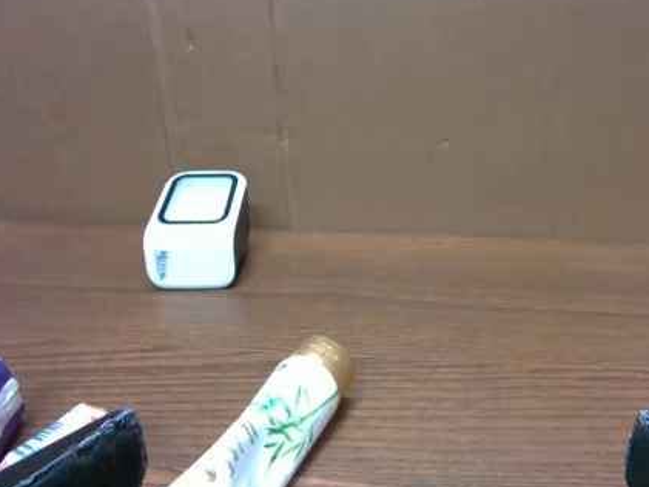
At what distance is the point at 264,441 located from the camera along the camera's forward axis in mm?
285

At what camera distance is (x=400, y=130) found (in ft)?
1.92

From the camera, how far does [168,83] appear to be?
618 millimetres

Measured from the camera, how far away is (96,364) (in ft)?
1.39

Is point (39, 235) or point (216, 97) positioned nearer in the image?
point (216, 97)

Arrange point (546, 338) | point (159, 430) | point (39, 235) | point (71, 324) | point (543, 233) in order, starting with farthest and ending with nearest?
1. point (39, 235)
2. point (543, 233)
3. point (71, 324)
4. point (546, 338)
5. point (159, 430)

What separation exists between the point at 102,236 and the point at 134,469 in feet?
2.04

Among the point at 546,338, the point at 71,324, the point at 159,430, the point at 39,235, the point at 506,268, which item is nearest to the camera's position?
the point at 159,430

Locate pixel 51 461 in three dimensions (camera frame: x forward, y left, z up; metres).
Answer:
(0.075, 0.039, -0.031)

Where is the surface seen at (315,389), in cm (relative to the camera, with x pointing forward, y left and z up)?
(31.7, 0.5, -9.2)

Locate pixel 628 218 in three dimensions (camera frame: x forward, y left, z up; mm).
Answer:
(569, -369, 31)

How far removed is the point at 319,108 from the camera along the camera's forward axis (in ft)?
1.94

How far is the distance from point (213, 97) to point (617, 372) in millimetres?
515

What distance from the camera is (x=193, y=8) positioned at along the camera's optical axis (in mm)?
575

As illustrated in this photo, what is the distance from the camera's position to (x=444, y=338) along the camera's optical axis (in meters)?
0.42

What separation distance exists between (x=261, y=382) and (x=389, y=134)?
1.092ft

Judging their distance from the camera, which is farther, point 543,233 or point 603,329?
point 543,233

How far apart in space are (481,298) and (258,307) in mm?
219

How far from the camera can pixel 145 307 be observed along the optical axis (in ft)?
1.64

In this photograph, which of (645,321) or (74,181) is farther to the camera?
(74,181)

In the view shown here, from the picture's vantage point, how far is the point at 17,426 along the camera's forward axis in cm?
35.5

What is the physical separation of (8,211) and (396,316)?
0.59m

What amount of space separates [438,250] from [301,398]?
12.74 inches
